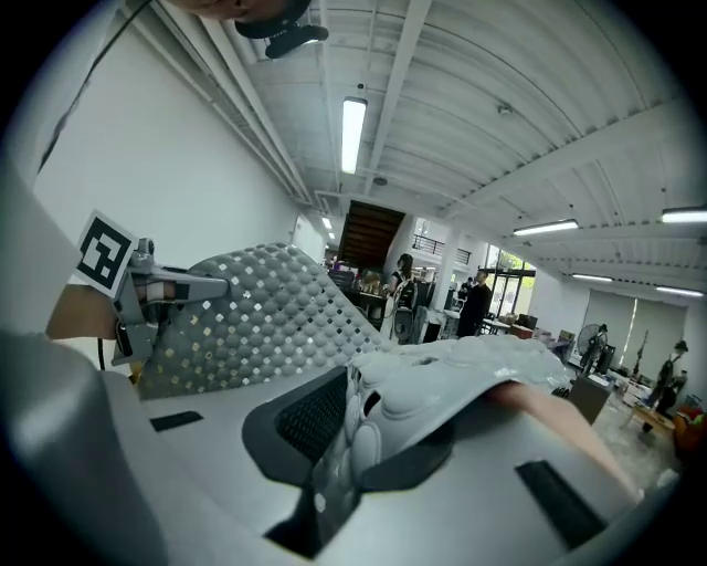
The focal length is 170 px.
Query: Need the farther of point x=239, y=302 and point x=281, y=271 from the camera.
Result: Point x=281, y=271
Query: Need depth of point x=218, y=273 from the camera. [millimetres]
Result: About 208 millimeters
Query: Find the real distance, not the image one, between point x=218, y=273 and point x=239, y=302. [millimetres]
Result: About 54 millimeters
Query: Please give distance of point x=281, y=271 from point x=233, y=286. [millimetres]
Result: About 80 millimeters
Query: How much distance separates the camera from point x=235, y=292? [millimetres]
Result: About 220 millimeters
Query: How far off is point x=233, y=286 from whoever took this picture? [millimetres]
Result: About 219 millimeters
